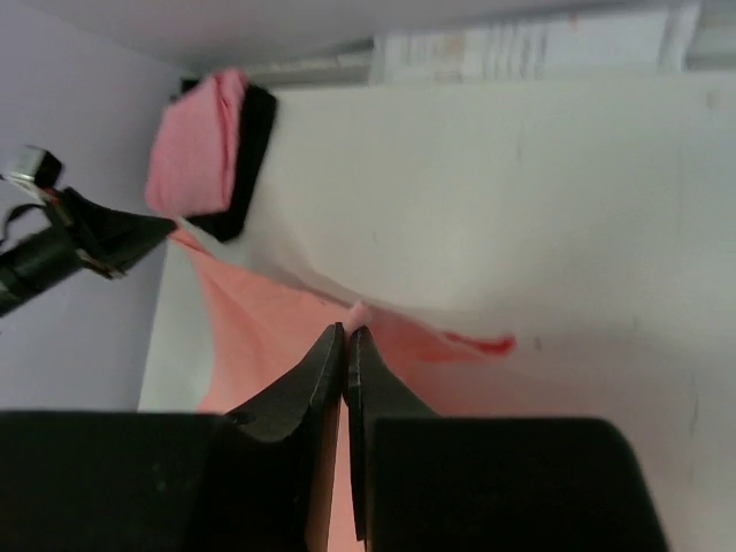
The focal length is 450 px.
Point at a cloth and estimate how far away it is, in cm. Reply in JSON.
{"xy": [196, 146], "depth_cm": 67.8}
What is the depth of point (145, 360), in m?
0.923
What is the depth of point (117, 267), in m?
0.495
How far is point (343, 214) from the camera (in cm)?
52.6
